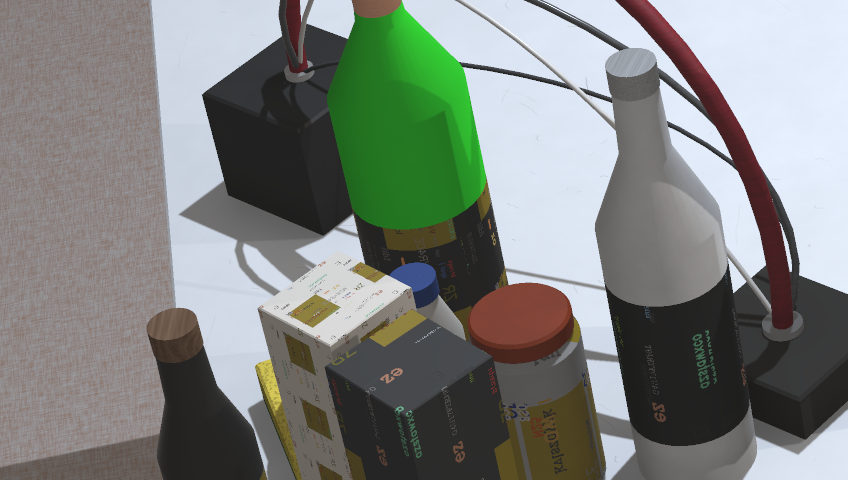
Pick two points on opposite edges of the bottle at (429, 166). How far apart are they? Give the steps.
True size ≈ 8.7 cm
Opposite edges: (346, 184), (481, 156)
Size in the image = √((481 − 346)² + (184 − 156)²) = 138 px
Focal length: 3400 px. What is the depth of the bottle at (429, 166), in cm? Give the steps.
Depth = focal length × true size / size in the image = 3400 × 8.7 / 138 = 214.3 cm
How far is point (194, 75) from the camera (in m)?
2.60
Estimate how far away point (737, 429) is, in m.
2.10
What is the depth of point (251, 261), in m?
2.40
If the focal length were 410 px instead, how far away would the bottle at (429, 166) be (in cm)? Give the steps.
Depth = focal length × true size / size in the image = 410 × 8.7 / 138 = 25.8 cm
